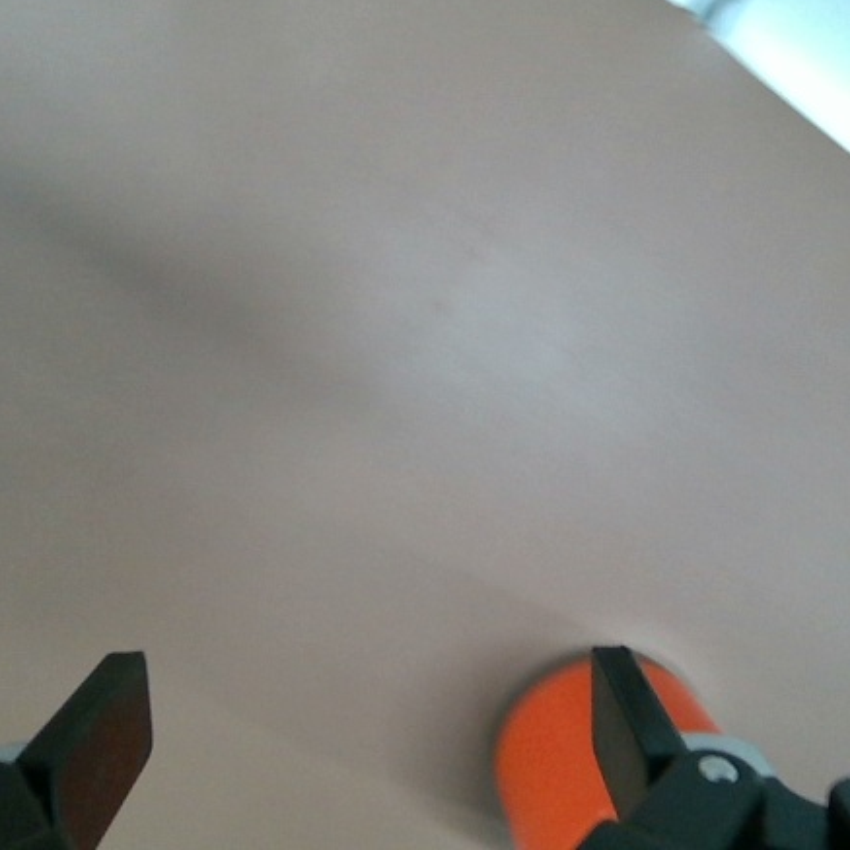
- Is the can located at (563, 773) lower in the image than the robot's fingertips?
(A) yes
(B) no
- (A)
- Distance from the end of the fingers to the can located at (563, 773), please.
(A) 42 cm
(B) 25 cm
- (A)
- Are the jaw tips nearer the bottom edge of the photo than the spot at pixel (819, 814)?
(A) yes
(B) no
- (B)
